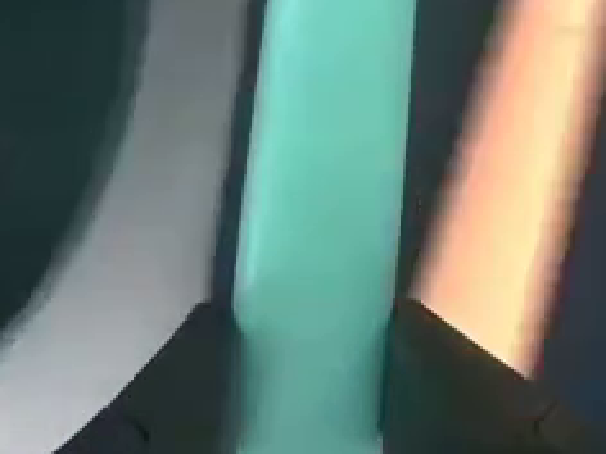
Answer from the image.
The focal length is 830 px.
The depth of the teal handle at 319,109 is 3.9 in.
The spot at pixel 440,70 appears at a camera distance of 4.9 in.
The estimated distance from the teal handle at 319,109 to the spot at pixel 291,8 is 0.5 in.
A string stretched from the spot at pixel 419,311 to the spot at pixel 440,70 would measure 1.6 in.
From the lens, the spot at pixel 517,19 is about 4.8 in away.
